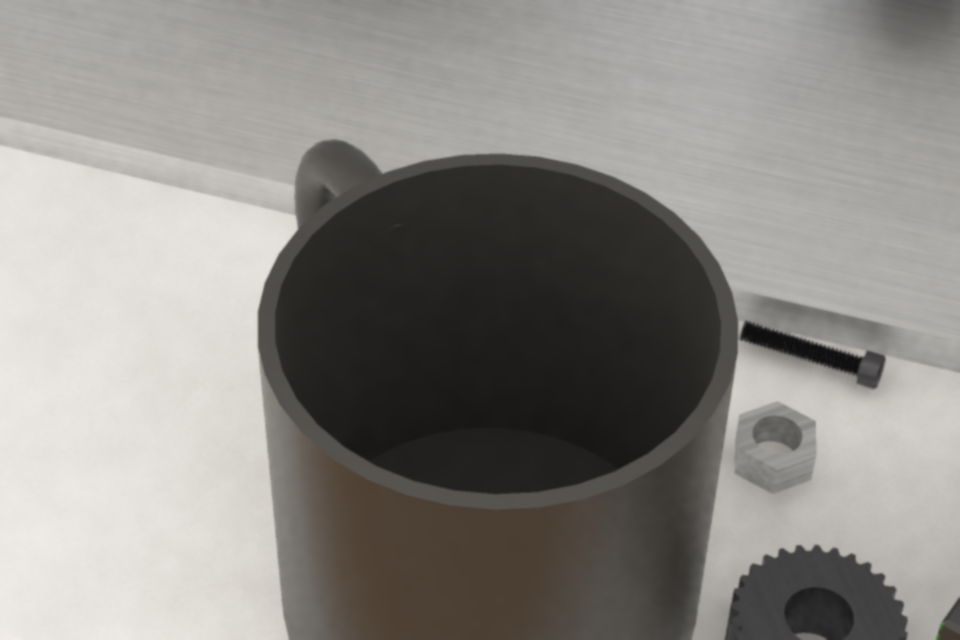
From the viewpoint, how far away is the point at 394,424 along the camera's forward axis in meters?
0.437

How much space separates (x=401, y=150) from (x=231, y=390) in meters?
0.075

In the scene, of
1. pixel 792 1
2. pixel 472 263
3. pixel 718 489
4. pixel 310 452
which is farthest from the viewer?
pixel 792 1

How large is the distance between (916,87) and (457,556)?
22.0 cm

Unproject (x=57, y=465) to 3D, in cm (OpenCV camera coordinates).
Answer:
(-8.8, 3.0, 44.4)

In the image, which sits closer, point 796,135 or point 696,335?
point 696,335

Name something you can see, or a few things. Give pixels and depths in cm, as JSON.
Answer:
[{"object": "mug", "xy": [491, 390], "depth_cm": 43.8}, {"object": "bolt", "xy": [817, 353], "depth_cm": 46.1}]

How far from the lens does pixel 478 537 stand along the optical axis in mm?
343

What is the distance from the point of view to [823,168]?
0.494 meters

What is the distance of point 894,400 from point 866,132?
7.6 centimetres

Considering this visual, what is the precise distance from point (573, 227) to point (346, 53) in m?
0.139

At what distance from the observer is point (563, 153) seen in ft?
1.628

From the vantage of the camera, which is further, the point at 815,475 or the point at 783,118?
the point at 783,118

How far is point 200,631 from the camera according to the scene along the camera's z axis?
1.365 feet

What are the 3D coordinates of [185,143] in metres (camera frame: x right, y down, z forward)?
(-0.069, -0.041, 0.497)

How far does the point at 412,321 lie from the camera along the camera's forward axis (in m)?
0.417

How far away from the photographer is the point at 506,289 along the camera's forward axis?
41.6cm

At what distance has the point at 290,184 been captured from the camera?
488 millimetres
